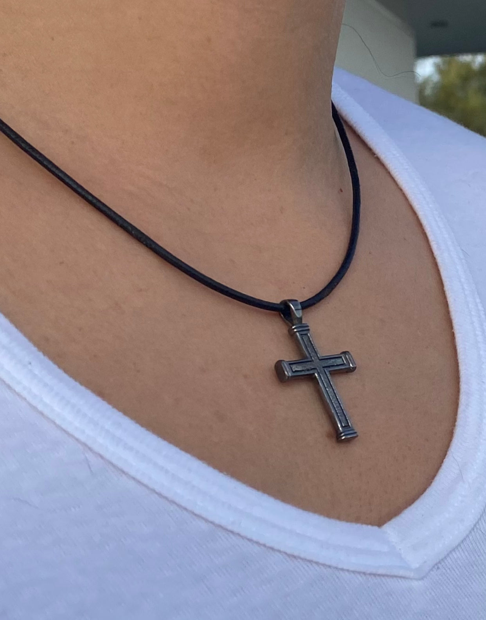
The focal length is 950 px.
the cross pendant distance to camera (cm) = 25.1
viewer distance to the point at (177, 296) (cm) = 25.3
3D distance between the cross pendant at pixel (317, 369) and the point at (177, 296) (cm) = 4.2
the point at (334, 365) to the point at (279, 335) dist (cm) = 1.7
